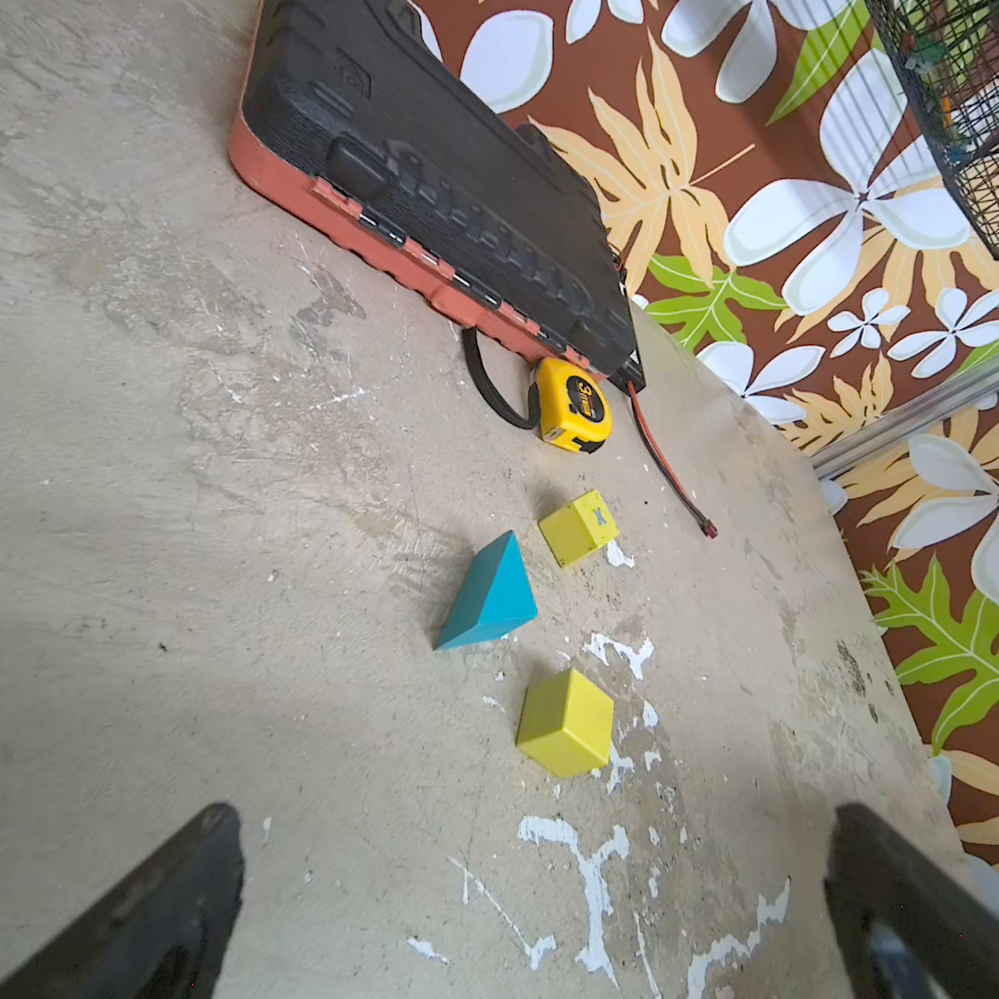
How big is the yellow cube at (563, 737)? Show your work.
True span ≈ 4.7 cm
Edges: (561, 778), (569, 668)
Span in pixels = sqrt((569 - 561)^2 + (778 - 668)^2) = 110 px
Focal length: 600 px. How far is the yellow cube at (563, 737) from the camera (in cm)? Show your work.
Depth = focal length * true span / span in pixels = 600 * 4.7 / 110 = 25.6 cm
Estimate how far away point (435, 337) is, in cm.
35.5
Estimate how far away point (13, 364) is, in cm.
18.8
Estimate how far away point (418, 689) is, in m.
0.243
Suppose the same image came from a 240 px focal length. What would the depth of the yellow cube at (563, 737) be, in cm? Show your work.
Depth = focal length * true span / span in pixels = 240 * 4.7 / 110 = 10.3 cm
